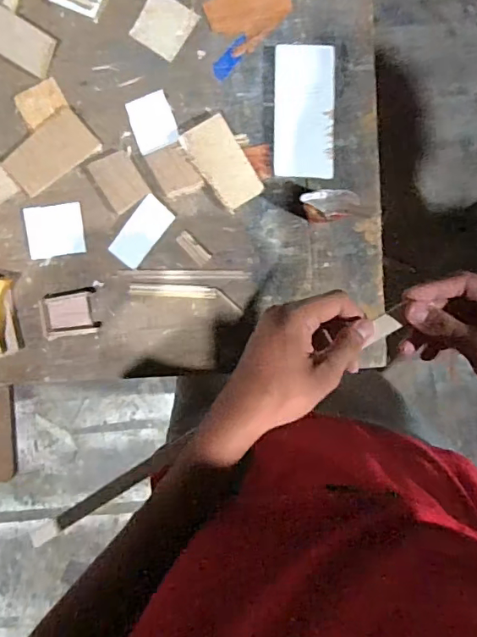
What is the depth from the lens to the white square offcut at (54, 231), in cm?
66.6
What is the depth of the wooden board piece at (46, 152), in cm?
65.4
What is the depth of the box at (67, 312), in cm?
65.8
